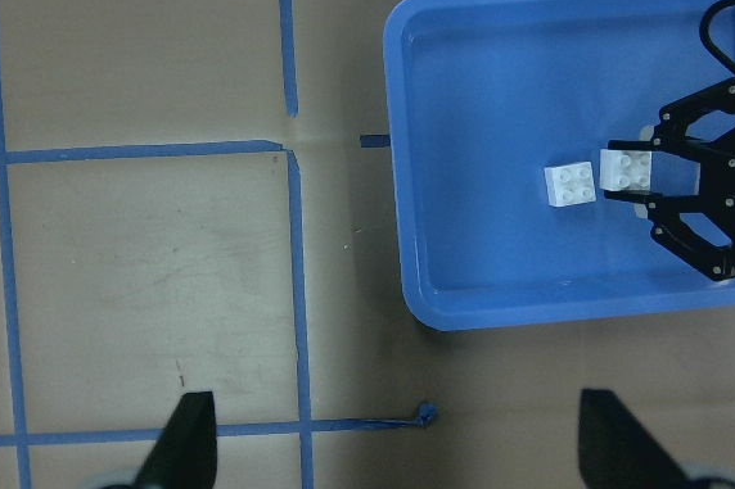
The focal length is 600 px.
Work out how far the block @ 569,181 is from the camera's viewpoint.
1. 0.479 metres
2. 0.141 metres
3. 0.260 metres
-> 1
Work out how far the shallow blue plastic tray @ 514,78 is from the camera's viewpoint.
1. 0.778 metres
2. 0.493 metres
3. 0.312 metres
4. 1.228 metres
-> 2
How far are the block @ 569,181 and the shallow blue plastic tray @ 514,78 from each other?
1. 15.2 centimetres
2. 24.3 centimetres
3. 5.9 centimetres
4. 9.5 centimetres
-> 4
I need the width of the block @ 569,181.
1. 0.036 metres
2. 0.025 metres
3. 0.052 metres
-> 1
